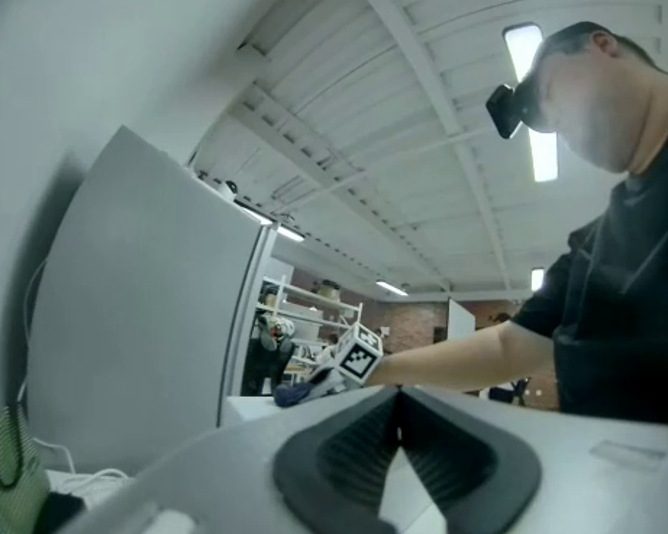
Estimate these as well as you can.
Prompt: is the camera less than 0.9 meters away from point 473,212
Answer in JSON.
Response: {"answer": false}

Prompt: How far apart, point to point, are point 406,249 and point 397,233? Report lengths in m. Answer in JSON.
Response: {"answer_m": 0.33}

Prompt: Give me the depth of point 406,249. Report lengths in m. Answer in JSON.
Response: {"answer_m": 3.38}

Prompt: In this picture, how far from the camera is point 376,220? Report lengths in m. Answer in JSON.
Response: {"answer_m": 2.88}

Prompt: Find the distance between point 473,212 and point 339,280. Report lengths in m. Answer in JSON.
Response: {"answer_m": 2.88}

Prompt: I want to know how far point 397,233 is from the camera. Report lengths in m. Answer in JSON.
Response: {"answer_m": 3.23}

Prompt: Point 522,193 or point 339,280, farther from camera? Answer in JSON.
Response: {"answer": "point 339,280"}

